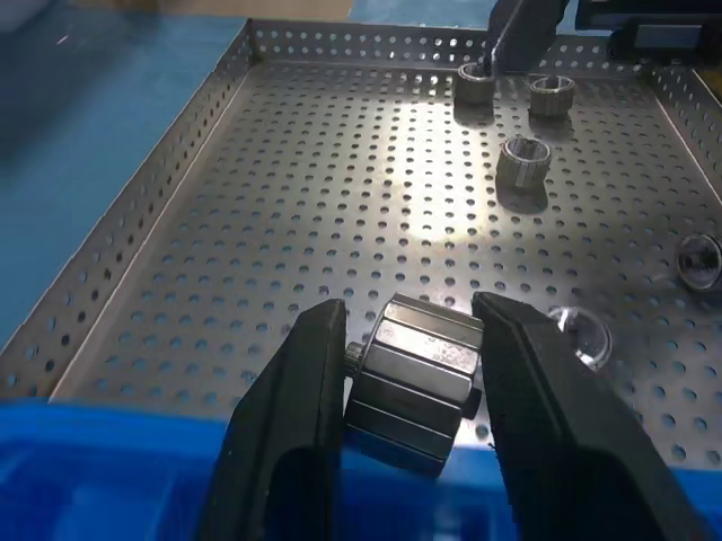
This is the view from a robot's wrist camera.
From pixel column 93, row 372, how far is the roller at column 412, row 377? roughly 21.9 cm
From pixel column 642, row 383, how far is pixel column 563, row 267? roughly 8.1 cm
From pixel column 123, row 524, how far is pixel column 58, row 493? roughly 3.1 cm
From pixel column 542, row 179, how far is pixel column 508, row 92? roughly 13.4 cm
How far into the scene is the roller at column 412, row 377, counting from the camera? roughly 9.0 cm
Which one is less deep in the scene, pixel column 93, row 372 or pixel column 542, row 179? pixel column 93, row 372
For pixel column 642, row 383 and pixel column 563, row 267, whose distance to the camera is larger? pixel column 563, row 267
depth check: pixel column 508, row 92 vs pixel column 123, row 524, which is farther pixel column 508, row 92
